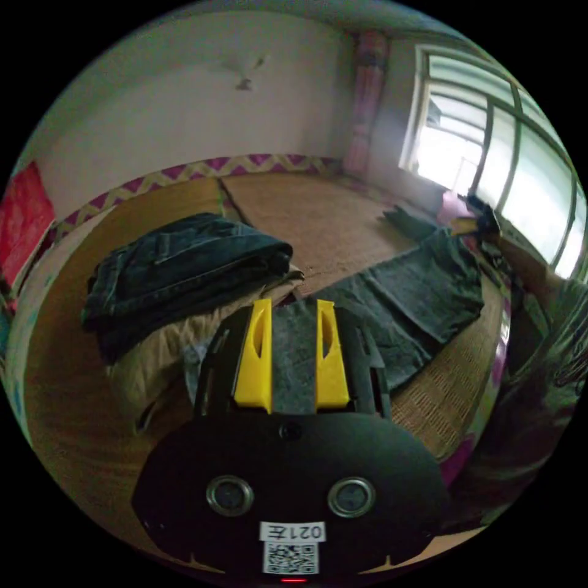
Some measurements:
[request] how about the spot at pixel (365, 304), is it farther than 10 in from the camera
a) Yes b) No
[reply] a)
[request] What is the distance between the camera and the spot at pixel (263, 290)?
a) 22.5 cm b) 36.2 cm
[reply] b)
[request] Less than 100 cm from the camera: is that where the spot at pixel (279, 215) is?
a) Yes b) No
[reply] a)
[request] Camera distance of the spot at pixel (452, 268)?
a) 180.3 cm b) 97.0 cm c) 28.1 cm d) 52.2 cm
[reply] d)
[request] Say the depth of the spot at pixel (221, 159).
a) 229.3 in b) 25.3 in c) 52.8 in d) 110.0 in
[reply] c)
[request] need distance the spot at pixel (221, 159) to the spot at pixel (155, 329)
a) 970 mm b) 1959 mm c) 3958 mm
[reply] b)
